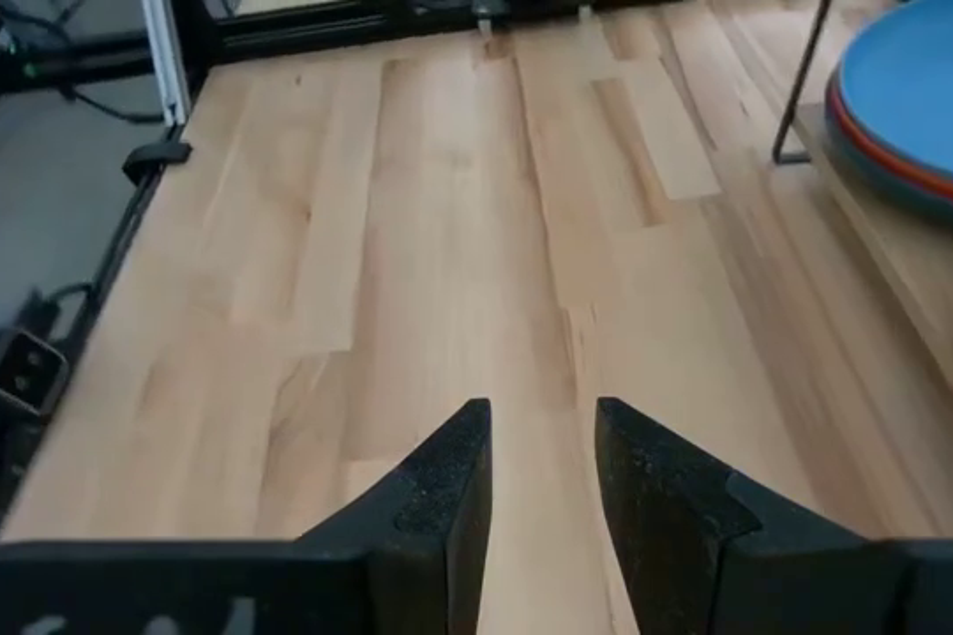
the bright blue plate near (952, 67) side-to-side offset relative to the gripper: Right 28 centimetres
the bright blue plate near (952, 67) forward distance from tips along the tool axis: 30 centimetres
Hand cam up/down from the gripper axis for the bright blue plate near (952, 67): Up
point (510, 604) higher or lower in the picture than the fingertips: Lower
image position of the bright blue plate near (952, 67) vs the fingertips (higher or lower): Higher
